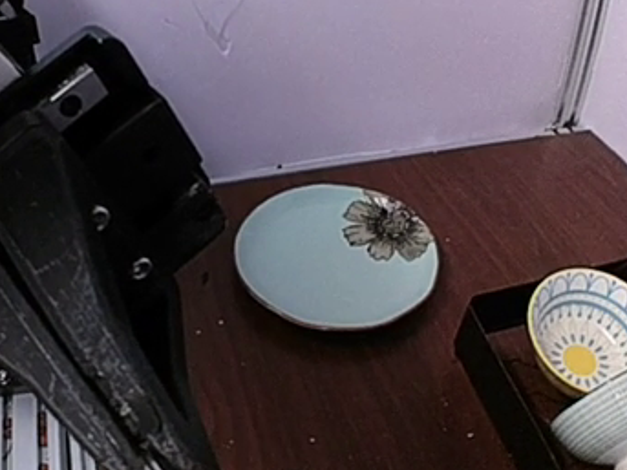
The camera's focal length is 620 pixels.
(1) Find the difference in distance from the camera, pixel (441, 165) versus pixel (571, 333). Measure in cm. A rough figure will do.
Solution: About 24 cm
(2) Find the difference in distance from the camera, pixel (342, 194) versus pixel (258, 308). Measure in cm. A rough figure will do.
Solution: About 10 cm
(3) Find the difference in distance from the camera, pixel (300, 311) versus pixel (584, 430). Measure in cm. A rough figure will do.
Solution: About 16 cm
